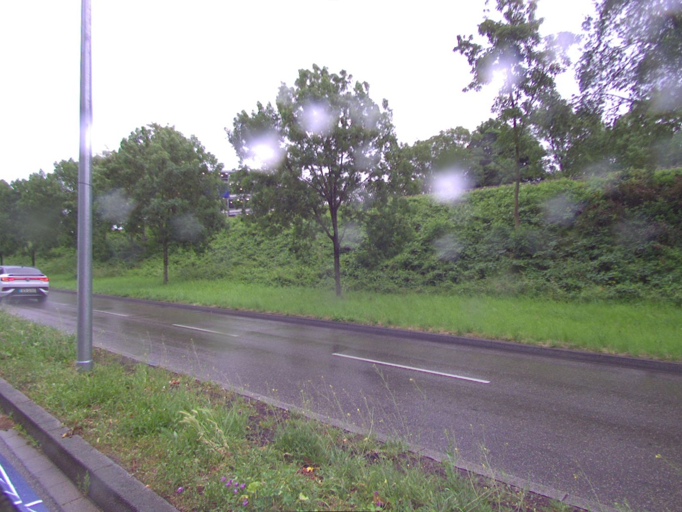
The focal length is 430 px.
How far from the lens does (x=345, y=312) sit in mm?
12731

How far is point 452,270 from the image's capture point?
64.3 ft

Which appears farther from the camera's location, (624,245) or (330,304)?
(624,245)

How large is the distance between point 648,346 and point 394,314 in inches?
224

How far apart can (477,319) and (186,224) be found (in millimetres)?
18808

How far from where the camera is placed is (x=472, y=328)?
9.88 meters

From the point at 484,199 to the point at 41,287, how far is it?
73.9 ft

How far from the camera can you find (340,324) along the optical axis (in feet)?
39.0

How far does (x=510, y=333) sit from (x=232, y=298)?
1244 cm

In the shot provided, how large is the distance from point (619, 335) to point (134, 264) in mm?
43949

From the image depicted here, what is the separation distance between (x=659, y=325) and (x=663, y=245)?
19.0ft

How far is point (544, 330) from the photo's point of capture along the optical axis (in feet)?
29.7

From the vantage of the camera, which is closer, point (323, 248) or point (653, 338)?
point (653, 338)

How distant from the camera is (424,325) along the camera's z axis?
10.7 meters

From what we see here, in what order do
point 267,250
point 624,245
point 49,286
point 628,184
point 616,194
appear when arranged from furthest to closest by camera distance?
1. point 267,250
2. point 628,184
3. point 616,194
4. point 49,286
5. point 624,245

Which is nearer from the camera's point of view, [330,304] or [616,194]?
[330,304]

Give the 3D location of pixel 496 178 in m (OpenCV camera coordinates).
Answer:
(17.05, -8.28, 46.84)

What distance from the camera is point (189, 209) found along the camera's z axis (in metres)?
25.4

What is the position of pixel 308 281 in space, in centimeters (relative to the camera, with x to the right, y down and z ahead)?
(-169, 128, 2215)

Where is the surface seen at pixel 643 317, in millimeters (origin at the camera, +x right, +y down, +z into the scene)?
(7334, 1441, 10406)

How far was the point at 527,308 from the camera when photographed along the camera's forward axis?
13.1m

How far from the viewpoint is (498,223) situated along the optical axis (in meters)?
20.7

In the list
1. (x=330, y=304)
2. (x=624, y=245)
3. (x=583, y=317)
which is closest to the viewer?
(x=583, y=317)
